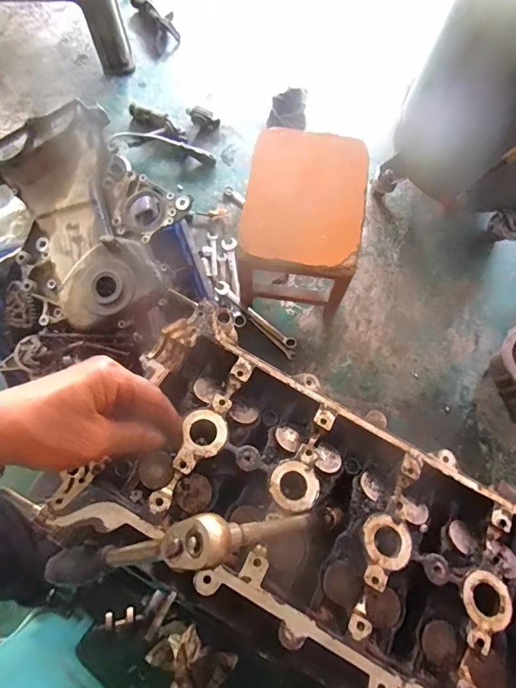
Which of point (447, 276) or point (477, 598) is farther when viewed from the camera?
point (447, 276)

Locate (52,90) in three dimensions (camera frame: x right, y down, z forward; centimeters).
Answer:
(-55.0, -67.6, 112.1)

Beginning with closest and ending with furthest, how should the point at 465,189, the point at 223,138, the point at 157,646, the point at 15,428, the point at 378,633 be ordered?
the point at 15,428 → the point at 378,633 → the point at 157,646 → the point at 465,189 → the point at 223,138

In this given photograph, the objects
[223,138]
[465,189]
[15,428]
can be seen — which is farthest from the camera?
[223,138]

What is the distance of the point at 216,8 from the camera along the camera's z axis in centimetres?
122.5

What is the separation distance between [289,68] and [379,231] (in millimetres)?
575

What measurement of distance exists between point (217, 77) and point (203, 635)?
1323mm

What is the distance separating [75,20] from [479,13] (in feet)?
3.474

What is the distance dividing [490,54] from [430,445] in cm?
78.0

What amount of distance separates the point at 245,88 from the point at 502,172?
70.4cm

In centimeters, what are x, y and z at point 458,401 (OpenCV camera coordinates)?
(43.6, 12.6, 91.4)

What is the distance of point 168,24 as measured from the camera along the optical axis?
1168mm

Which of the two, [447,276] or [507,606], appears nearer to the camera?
[507,606]

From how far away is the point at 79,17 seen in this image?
1.209 m

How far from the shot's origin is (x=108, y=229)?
0.754 m

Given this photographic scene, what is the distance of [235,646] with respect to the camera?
0.747 metres

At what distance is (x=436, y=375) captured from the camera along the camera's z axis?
3.063 feet

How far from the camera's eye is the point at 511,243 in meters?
1.051

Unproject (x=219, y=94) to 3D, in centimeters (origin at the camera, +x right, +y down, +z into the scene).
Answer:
(-10.3, -67.7, 113.9)

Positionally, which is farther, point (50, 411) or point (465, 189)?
point (465, 189)

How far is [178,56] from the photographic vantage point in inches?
46.23

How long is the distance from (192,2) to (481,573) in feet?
4.967

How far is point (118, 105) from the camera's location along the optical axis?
3.573 feet
